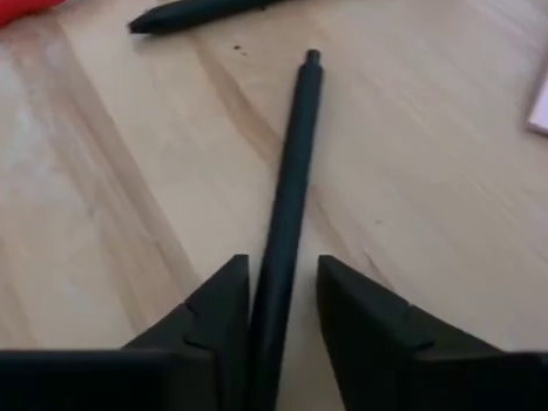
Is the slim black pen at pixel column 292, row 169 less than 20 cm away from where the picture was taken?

yep

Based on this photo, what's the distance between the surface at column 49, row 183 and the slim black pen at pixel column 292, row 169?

around 8.0 cm

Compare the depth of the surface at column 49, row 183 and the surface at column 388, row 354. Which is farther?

the surface at column 49, row 183

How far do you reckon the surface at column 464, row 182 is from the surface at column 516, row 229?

around 2.0 cm

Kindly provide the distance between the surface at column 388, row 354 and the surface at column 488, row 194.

around 7.8 cm

